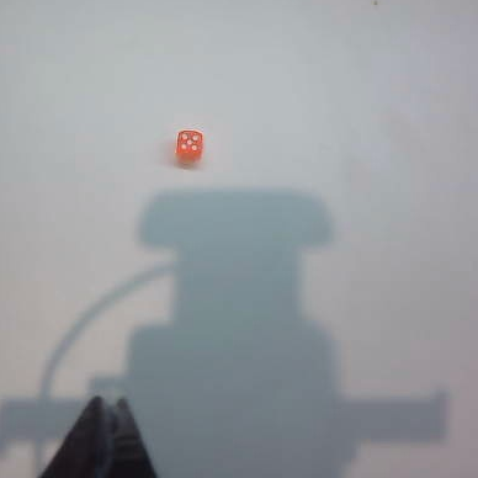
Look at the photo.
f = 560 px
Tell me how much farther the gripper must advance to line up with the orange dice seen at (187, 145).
6.8 in.
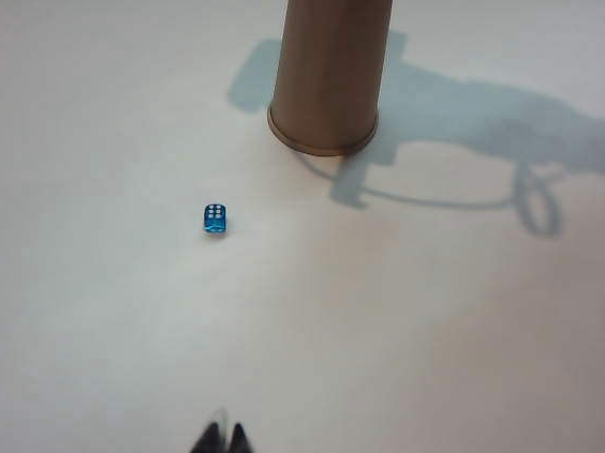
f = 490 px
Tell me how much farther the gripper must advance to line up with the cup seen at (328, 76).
8.4 in.
